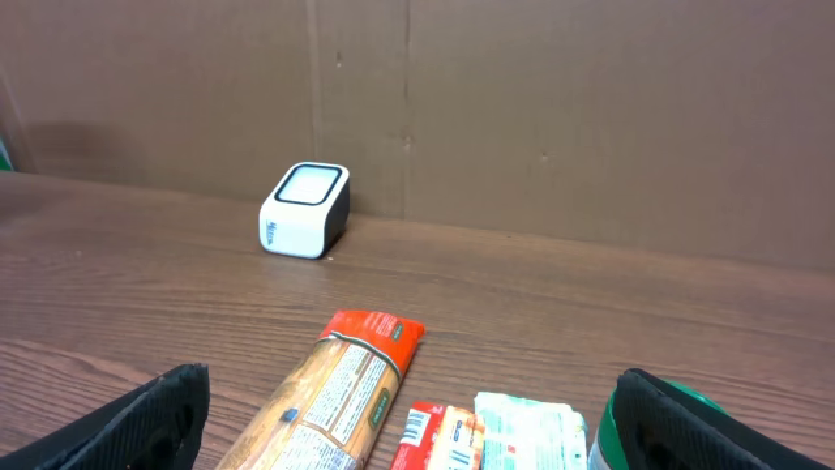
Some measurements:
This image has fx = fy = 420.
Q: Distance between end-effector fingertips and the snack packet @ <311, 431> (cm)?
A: 19.5 cm.
